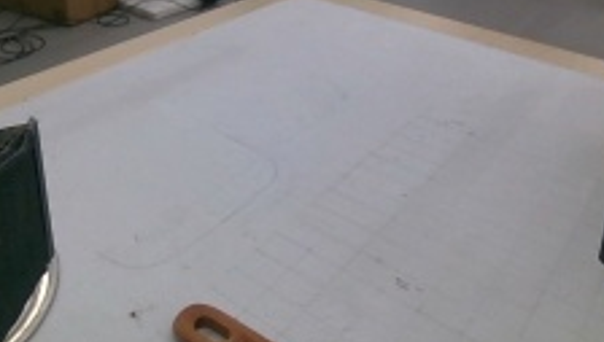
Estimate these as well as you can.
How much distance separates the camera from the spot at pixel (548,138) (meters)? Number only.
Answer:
0.488
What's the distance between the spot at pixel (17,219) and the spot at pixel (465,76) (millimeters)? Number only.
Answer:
545
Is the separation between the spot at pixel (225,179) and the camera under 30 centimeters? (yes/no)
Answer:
no
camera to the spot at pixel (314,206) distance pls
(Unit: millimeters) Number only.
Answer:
386
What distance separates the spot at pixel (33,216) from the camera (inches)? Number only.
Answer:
3.5
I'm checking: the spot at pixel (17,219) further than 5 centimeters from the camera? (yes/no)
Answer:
yes
